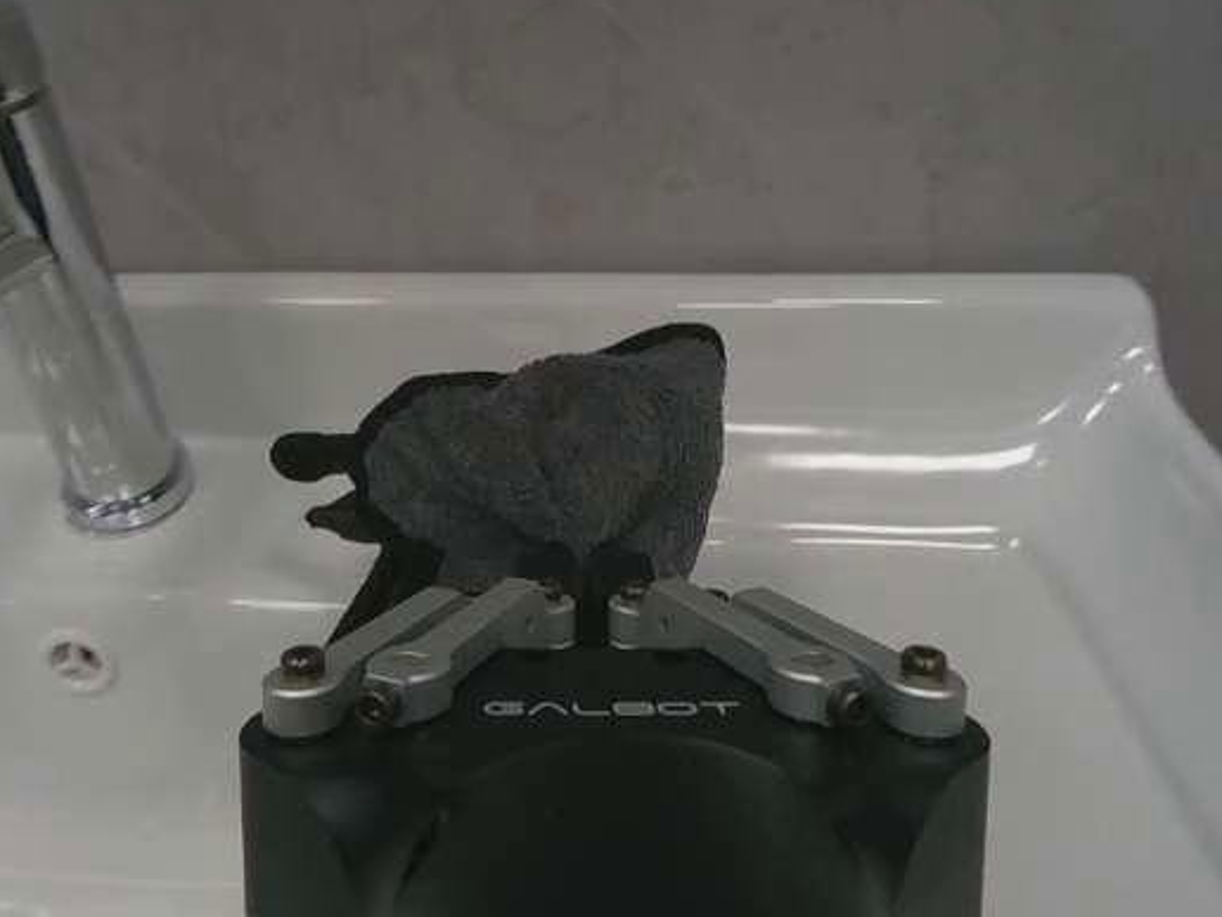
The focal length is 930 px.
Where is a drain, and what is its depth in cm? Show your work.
Pixel: (79, 662)
Endpoints: (50, 633), (106, 689)
Apparent size = √((106 − 50)² + (689 − 633)²) = 79 px
True size ≈ 2.9 cm
Distance = focal length × true size / apparent size = 930 × 2.9 / 79 = 34.1 cm
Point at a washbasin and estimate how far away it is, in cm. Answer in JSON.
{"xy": [967, 467], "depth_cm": 35.6}
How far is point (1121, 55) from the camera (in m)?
0.34
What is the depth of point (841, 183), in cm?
36.7
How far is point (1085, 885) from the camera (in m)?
0.24
